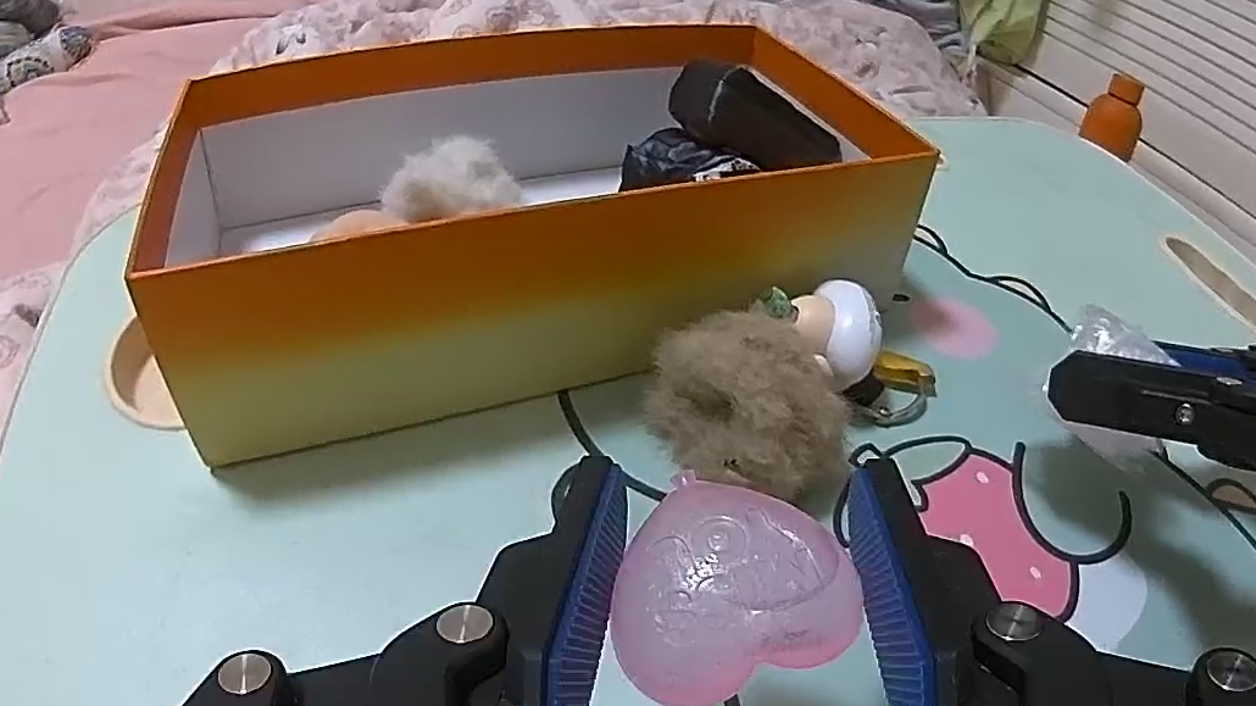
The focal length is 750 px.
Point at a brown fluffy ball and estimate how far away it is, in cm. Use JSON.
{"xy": [745, 413], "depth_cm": 18.5}
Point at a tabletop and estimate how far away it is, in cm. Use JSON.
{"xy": [273, 572], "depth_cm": 15.5}
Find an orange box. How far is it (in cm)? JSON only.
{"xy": [542, 292], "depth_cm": 19.2}
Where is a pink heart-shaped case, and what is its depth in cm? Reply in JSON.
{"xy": [733, 596], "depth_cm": 11.1}
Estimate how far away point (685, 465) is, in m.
0.204
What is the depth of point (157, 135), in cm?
69.7
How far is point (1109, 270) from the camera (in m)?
0.335
